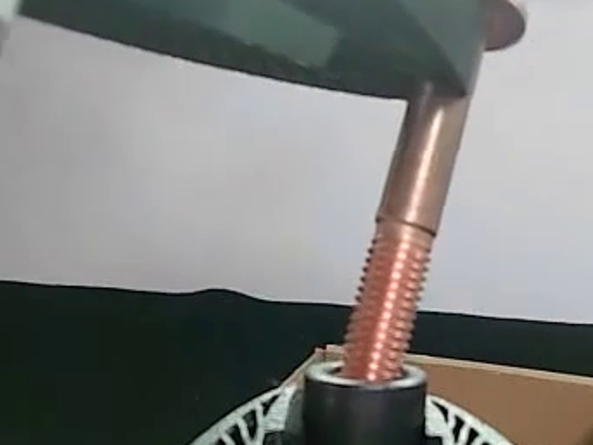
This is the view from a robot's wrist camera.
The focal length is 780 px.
In the comparison between pixel [30, 239] and the cardboard box @ [571, 399], the closer to the camera is the cardboard box @ [571, 399].
Out of pixel [38, 409] and pixel [45, 298], the one further from the camera is pixel [45, 298].
From the camera, pixel [99, 193] is more distant than pixel [509, 248] by 11.1 centimeters.
Pixel [571, 137] sits 45.2 centimeters from the camera.
Along the camera's viewing axis, pixel [484, 196] is 48.6 centimeters out.
